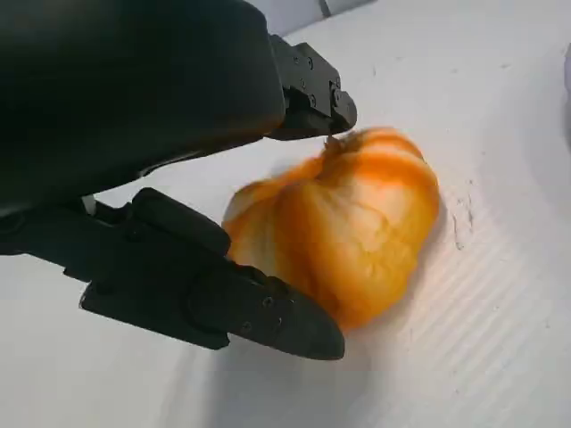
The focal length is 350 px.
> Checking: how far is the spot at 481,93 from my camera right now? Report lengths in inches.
8.7 inches
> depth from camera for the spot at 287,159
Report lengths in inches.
10.9 inches
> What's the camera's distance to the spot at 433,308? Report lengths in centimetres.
14.7 centimetres
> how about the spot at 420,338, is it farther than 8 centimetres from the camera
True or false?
true
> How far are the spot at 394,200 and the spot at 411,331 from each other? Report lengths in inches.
2.2 inches
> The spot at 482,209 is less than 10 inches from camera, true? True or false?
true
